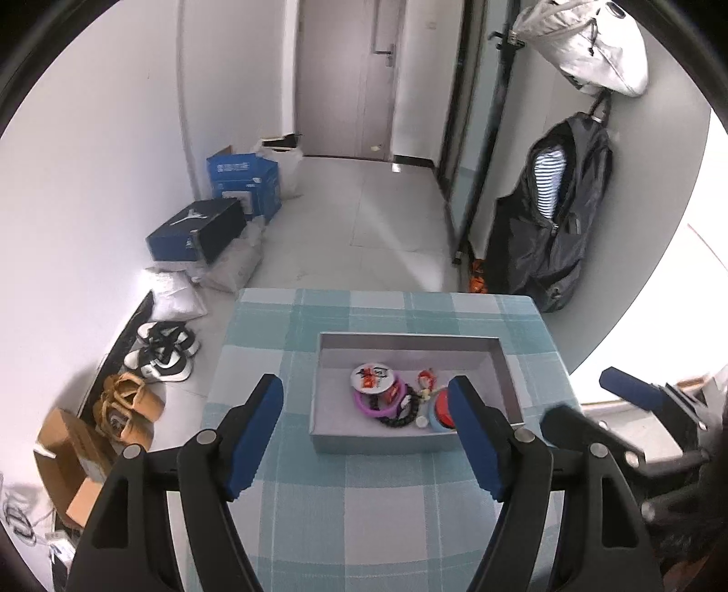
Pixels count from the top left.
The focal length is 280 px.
the grey box at (398,350) camera range (m):
0.271
the round white badge at (370,379) width (m):
0.042
lens-to-round white badge at (370,379) distance (m):
0.265
